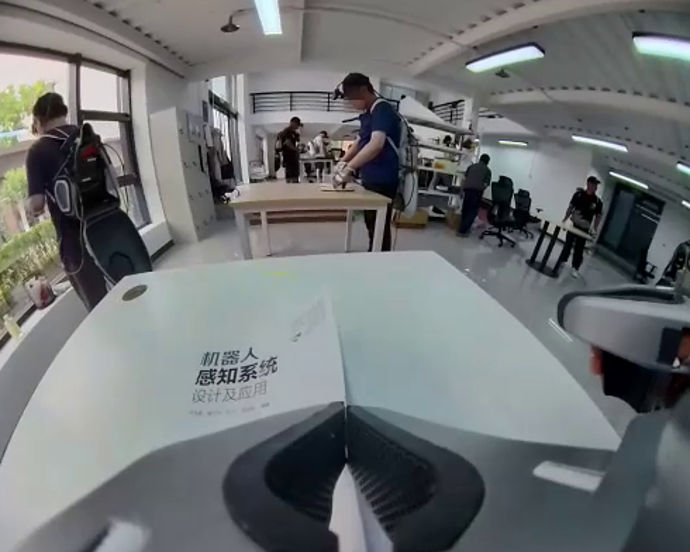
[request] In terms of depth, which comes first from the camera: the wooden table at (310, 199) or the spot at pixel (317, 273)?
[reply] spot at pixel (317, 273)
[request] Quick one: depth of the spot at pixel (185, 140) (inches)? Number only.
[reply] 87.3
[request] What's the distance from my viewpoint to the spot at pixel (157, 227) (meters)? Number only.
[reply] 2.274
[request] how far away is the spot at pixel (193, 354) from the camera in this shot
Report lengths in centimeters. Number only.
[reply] 21.5
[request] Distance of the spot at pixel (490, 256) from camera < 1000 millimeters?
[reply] no
